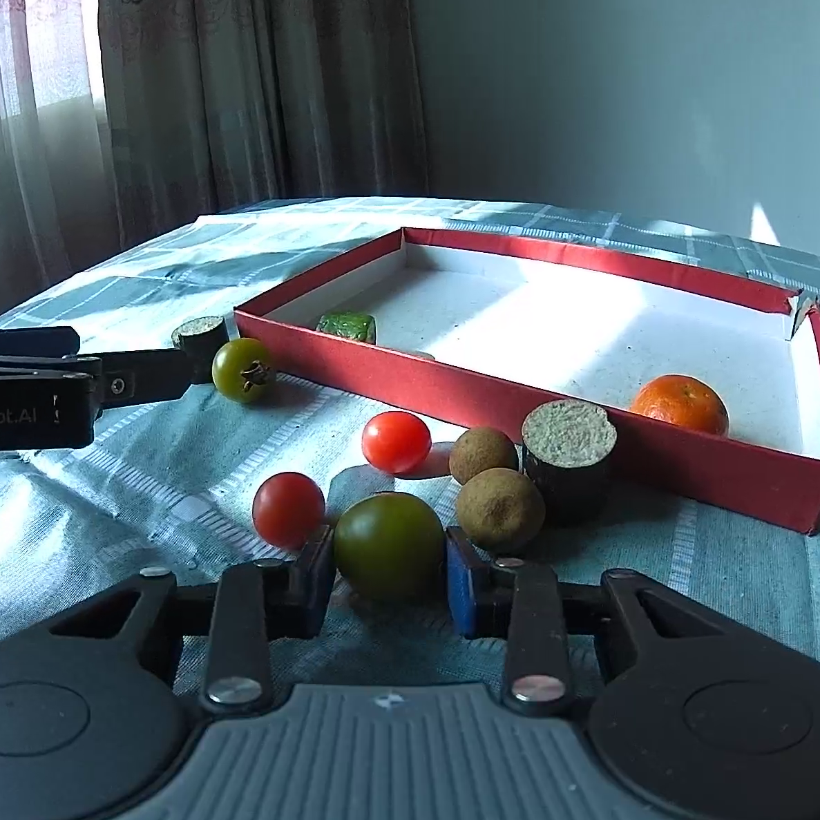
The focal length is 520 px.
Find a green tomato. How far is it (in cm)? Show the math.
Location: (391, 545)
Edges: (388, 492), (388, 600)
Size in the image = 600 − 492 = 108 px
Actual size ≈ 2.8 cm
Depth = focal length × actual size / size in the image = 520 × 2.8 / 108 = 13.5 cm
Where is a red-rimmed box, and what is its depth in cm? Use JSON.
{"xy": [521, 323], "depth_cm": 31.0}
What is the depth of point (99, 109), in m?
0.740
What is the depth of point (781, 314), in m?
0.262
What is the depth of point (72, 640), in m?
0.059
